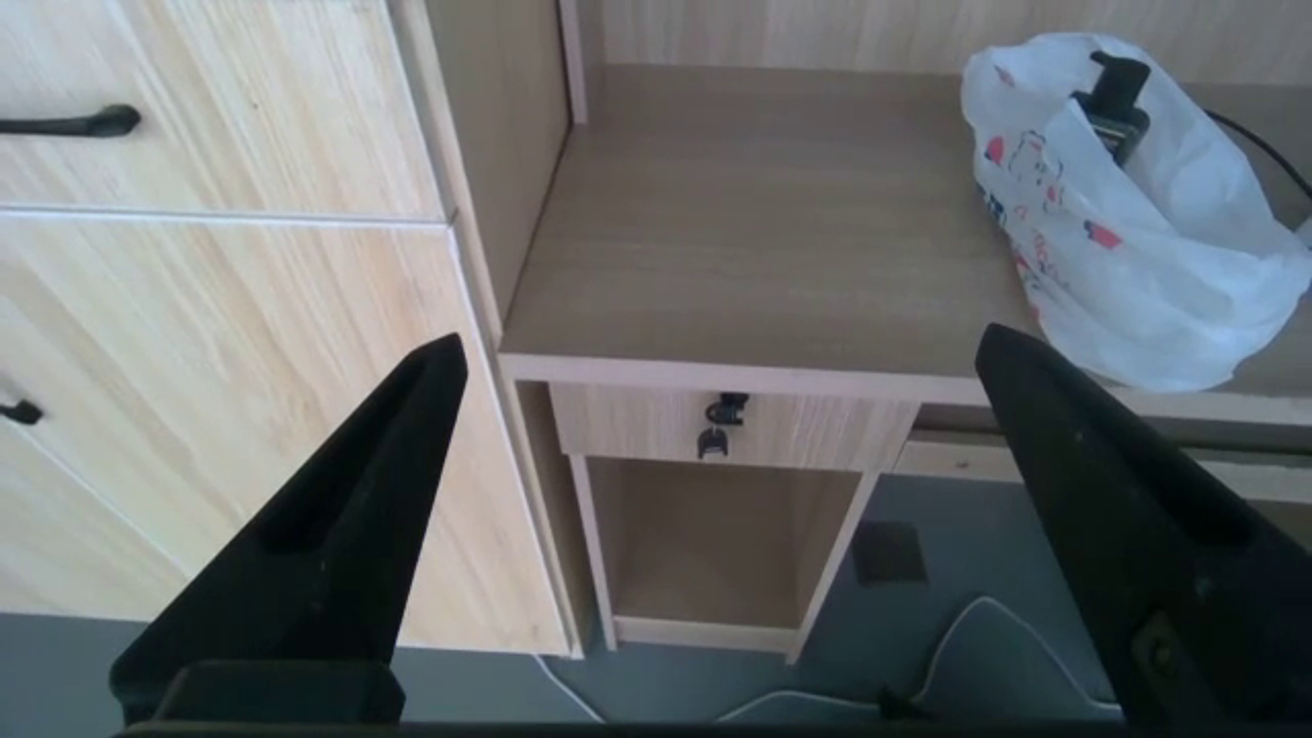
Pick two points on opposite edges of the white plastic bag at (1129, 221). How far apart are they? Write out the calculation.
Actual size ≈ 31.0 cm
Opposite edges: (984, 49), (1245, 359)
Size in the image = √((1245 − 984)² + (359 − 49)²) = 405 px
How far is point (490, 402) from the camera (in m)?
0.519
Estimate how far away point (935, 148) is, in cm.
65.3
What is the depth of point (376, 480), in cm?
9.1
